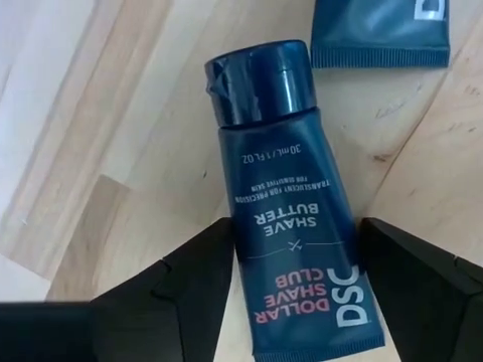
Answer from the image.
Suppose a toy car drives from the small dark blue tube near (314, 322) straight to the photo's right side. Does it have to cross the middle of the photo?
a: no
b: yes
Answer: a
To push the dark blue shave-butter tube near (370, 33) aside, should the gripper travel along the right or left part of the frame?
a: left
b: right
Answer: b
